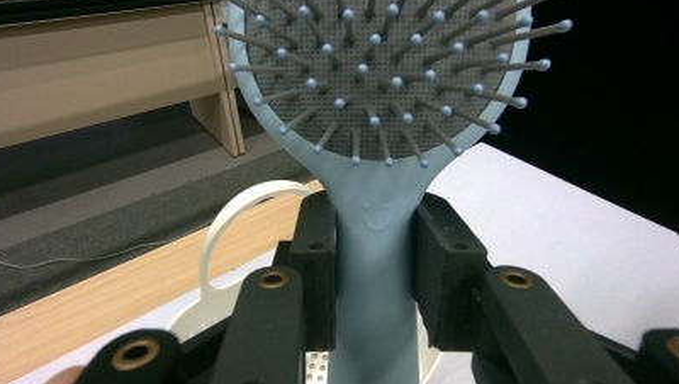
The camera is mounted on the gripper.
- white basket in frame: Yes
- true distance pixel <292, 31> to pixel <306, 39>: 0.004 meters
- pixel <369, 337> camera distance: 0.092 meters
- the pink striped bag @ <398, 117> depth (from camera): Not found
